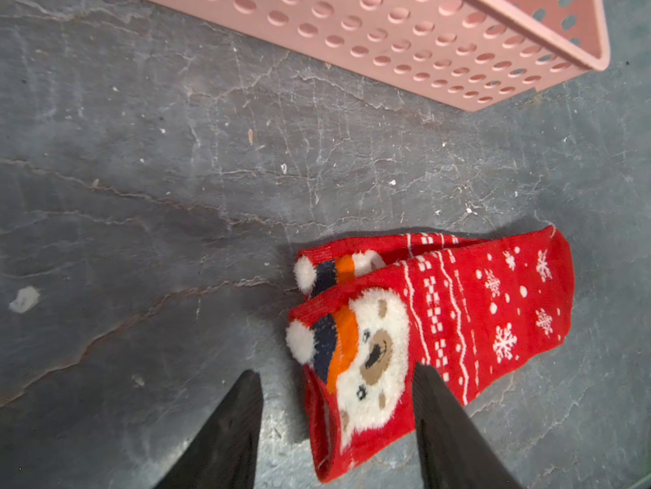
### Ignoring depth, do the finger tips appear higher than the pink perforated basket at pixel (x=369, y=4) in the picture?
No.

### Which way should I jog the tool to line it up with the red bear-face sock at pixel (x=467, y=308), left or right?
Right, as far as I can tell.

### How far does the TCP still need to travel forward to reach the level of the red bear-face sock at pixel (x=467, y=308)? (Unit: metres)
Looks like 0.085 m.

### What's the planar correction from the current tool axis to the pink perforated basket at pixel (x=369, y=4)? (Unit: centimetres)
Move the gripper 1.5 cm to the right and 10.0 cm up.

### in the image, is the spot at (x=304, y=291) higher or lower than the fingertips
In the image, the spot at (x=304, y=291) appears higher than the fingertips.

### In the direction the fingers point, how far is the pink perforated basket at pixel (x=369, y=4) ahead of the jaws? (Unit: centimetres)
9.4 cm or so.

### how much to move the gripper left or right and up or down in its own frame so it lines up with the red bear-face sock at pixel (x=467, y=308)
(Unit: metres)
The sideways and vertical offset from the gripper's axis to the red bear-face sock at pixel (x=467, y=308) is 0.081 m to the right and 0.049 m down.

